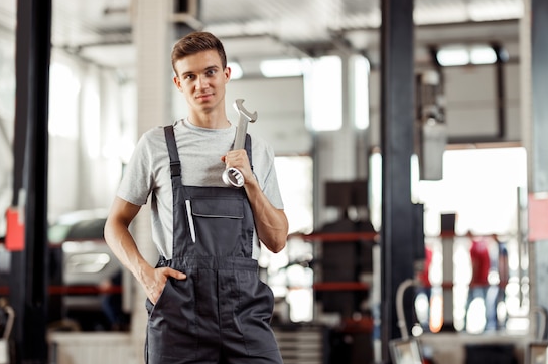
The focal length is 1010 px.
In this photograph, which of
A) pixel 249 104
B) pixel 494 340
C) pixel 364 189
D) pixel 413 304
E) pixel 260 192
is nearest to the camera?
pixel 260 192

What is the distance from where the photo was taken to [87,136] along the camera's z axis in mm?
15464

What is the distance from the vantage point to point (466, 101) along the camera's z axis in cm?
1451

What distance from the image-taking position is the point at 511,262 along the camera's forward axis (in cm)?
1451

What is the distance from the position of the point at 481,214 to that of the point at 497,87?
1978mm

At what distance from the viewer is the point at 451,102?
14550 millimetres

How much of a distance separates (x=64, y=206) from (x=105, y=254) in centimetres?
220

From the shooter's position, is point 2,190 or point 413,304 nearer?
point 413,304

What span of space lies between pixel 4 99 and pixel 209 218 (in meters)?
11.9

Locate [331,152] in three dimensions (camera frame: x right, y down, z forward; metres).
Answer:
(0.87, -0.44, 15.03)

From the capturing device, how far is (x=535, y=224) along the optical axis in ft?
13.4

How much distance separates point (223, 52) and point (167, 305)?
17.5 inches

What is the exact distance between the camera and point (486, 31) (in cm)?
1378

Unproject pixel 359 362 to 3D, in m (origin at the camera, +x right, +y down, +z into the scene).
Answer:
(0.89, 1.89, 10.47)

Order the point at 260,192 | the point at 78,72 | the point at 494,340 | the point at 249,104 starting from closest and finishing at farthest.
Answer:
the point at 260,192 < the point at 249,104 < the point at 494,340 < the point at 78,72

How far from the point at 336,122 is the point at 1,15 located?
5.05 metres

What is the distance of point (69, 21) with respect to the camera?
1358cm

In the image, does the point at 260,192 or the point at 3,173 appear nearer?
the point at 260,192

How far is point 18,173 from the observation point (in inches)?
174

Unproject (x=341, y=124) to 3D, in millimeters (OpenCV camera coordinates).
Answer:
(1010, -860, 14934)

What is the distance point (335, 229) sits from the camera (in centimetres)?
1081

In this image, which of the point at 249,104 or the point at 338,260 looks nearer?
the point at 249,104

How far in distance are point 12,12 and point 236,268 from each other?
11950 millimetres
